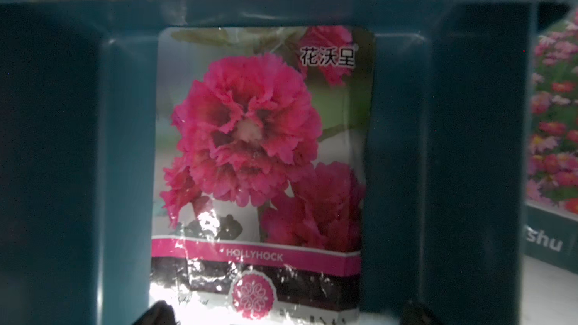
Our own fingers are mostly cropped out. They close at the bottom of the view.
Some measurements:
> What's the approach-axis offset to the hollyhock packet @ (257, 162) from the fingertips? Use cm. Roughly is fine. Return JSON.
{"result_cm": 6}
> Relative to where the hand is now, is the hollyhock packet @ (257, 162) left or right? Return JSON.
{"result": "left"}
